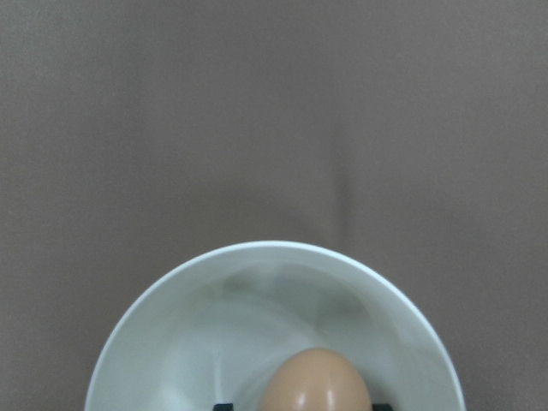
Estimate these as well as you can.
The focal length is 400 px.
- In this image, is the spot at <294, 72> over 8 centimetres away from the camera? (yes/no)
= yes
